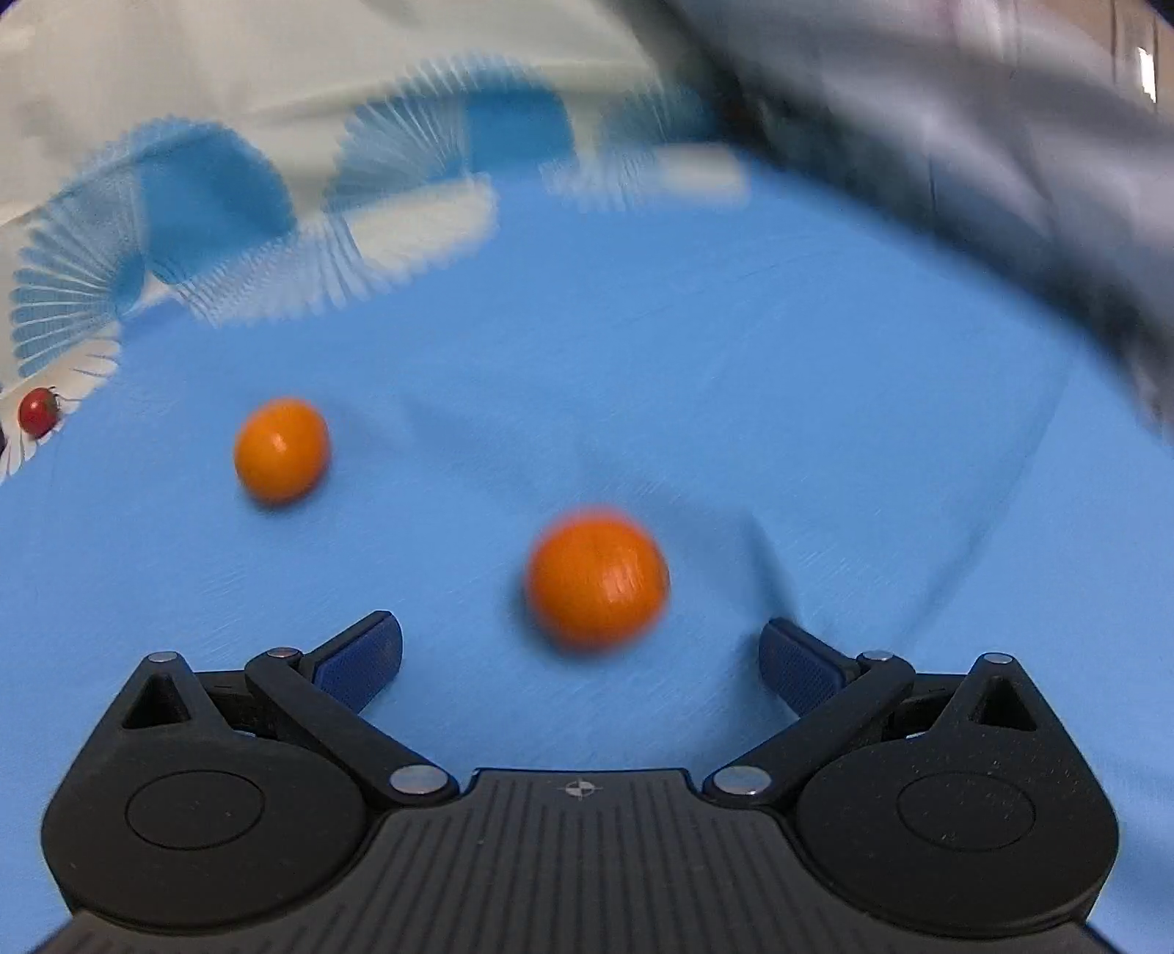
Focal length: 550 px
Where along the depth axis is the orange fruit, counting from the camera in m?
About 0.132 m
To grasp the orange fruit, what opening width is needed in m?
About 0.038 m
